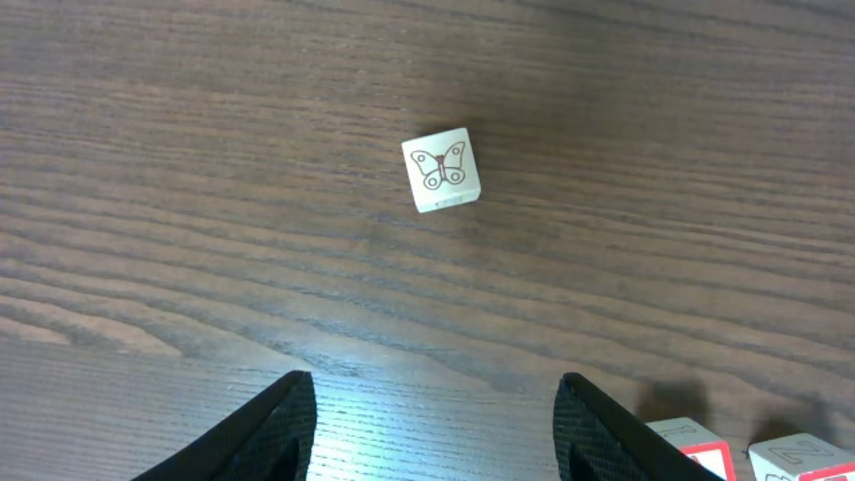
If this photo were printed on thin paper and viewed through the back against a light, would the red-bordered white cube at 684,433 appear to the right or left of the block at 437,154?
left
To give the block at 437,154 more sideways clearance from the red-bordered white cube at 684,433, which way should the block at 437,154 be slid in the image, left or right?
left
